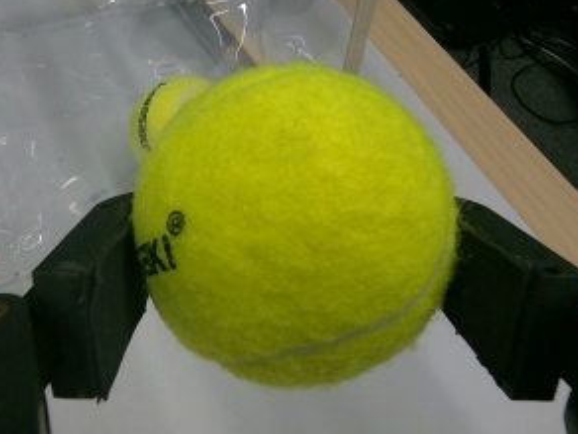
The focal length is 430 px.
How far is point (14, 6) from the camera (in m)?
0.339
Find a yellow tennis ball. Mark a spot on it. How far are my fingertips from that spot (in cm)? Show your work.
Where the fingertips would meet: pixel (284, 220), depth ≈ 11.2 cm
Yellow tennis ball: pixel (293, 211), depth ≈ 6.6 cm
Forward = object depth - fingertip depth = 6.6 - 11.2 = -4.6 cm
Right of the fingertips ≈ -0.2 cm
Down from the fingertips ≈ -0.4 cm
Total distance = √(forward² + right² + down²) = √((-4.6)² + (-0.2)² + (-0.4)²) = 4.6 cm
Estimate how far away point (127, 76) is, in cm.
32.5
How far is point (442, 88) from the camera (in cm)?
40.4
